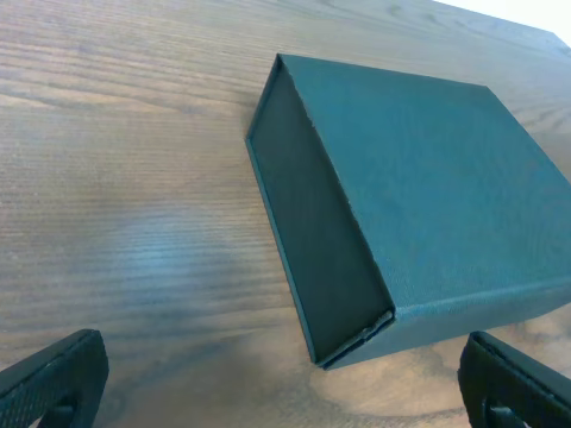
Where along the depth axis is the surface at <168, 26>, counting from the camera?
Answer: 14.4 inches
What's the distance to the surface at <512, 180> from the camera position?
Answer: 10.1 inches
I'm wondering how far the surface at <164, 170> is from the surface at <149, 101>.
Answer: 2.8 inches
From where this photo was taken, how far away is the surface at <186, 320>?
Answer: 8.3 inches
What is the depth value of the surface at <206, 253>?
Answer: 9.4 inches
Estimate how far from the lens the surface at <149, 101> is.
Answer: 11.7 inches
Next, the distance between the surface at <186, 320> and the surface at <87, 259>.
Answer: 2.5 inches
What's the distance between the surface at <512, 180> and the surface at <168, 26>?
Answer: 12.8 inches
